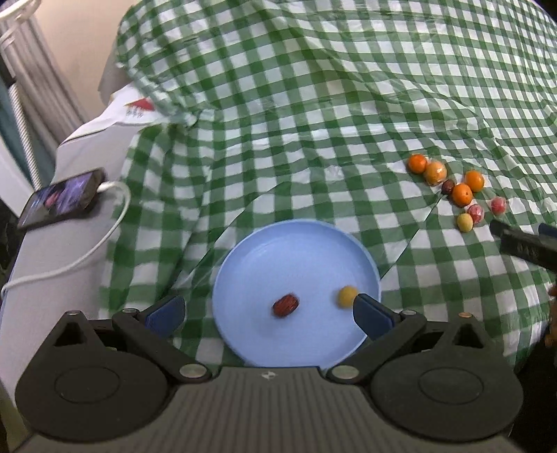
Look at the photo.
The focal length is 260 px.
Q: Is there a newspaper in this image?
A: Nope
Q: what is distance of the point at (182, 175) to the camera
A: Somewhere near 44.2 cm.
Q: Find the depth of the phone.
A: Approximately 25.6 cm.
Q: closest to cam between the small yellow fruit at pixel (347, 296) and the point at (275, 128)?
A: The small yellow fruit at pixel (347, 296) is in front.
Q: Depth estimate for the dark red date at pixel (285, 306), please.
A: I'd say 29.0 cm.
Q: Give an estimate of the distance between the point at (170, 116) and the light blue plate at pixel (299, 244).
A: Roughly 33.9 cm.
